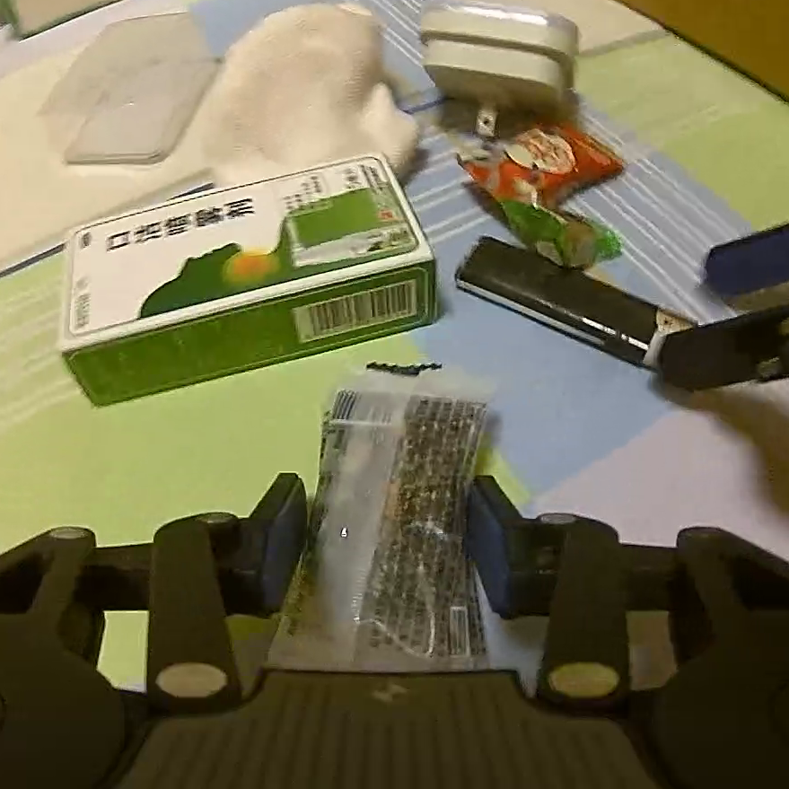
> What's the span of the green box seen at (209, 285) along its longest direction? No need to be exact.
My estimate is 0.11 meters.
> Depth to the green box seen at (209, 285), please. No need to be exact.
The green box seen at (209, 285) sits about 0.19 meters away.
